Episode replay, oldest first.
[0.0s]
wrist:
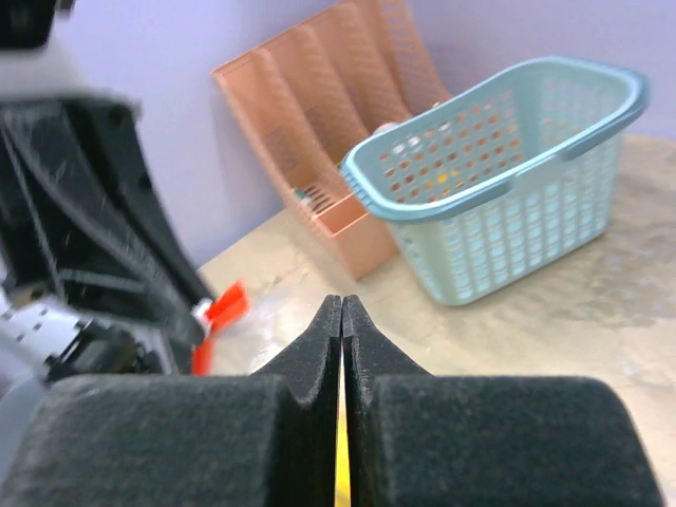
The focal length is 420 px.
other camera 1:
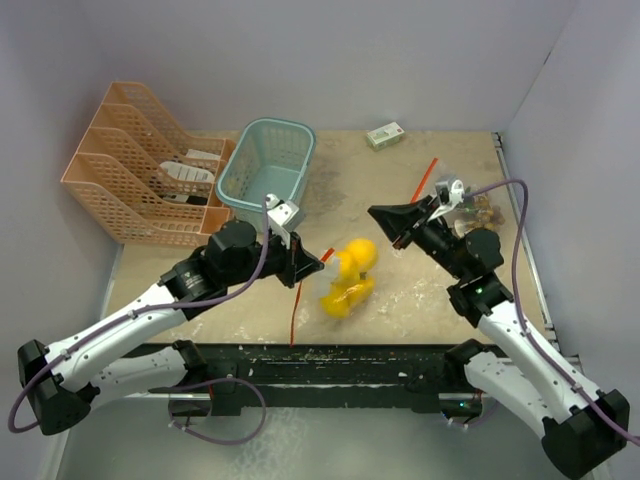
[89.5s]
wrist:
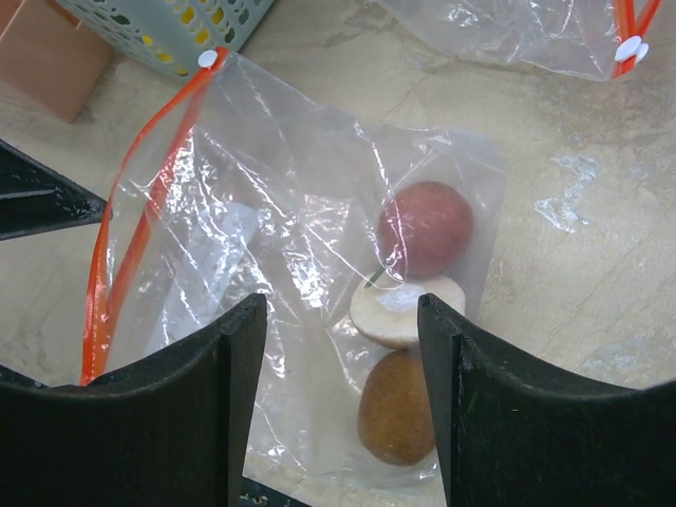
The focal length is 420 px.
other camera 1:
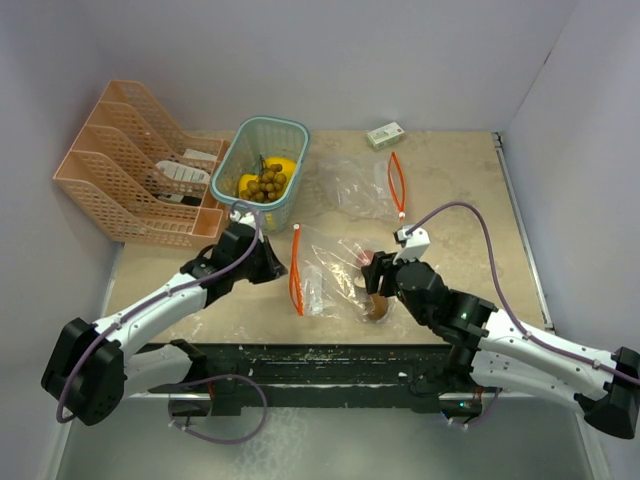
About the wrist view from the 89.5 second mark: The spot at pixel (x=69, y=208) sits 26.3 centimeters from the camera.
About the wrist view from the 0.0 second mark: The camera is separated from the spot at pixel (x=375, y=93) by 76.1 centimeters.
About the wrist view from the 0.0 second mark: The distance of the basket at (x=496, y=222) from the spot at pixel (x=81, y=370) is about 47.0 centimeters.
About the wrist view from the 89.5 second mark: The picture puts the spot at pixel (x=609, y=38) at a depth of 25.6 centimeters.
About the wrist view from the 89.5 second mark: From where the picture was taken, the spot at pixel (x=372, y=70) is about 35.9 centimeters away.
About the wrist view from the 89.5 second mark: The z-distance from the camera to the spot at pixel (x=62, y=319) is 37.5 centimeters.
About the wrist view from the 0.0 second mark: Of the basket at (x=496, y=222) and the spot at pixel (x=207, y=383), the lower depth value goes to the spot at pixel (x=207, y=383).
